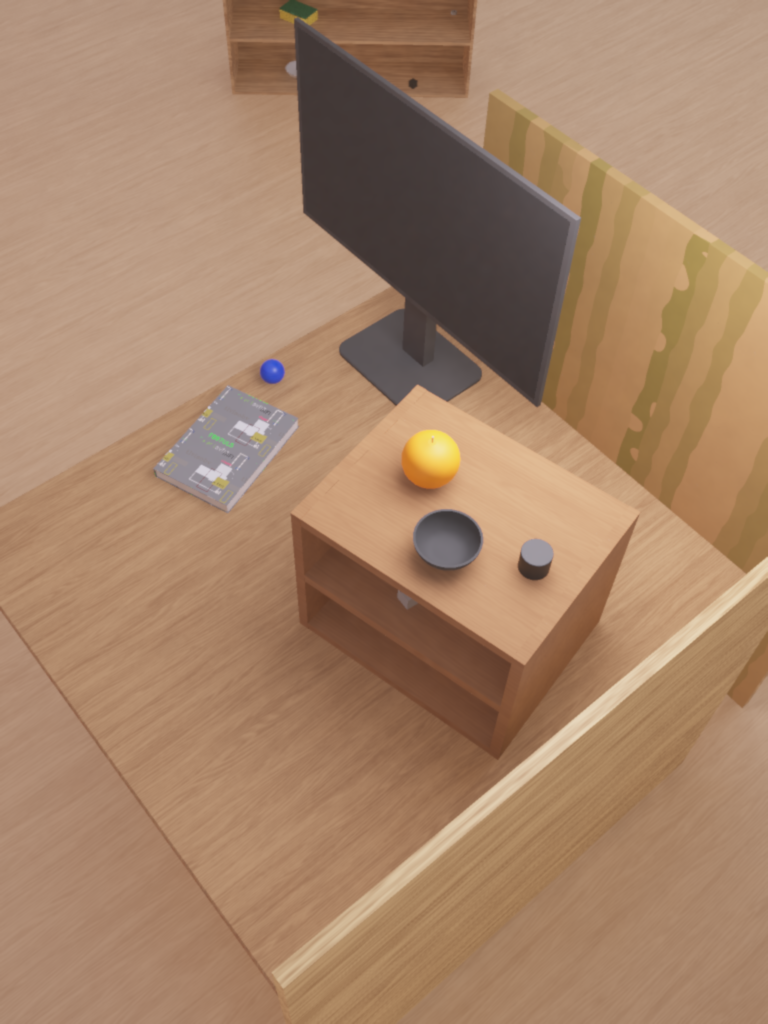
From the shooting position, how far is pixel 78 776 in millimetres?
2108

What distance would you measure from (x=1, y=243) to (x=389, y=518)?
2.091 m

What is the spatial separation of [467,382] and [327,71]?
0.551 m

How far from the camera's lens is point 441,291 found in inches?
66.28

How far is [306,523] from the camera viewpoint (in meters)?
1.351

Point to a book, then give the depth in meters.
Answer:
[226,448], 1.747 meters

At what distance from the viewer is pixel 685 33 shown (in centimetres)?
367.4

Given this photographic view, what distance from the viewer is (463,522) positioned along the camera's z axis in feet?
4.371

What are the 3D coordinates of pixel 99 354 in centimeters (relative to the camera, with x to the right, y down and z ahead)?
(-72.9, -40.4, 275.5)

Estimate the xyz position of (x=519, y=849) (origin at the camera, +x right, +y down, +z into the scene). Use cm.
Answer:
(18.9, 47.1, 150.2)

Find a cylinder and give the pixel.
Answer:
(535, 559)

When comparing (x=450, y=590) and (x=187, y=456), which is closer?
(x=450, y=590)

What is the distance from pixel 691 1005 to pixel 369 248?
142.7cm

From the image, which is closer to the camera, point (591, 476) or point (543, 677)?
point (543, 677)

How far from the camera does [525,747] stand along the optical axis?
1484 millimetres

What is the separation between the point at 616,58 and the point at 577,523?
2743 millimetres

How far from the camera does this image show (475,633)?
4.153 feet

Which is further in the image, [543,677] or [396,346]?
[396,346]

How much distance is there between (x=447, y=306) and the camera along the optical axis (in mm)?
1693
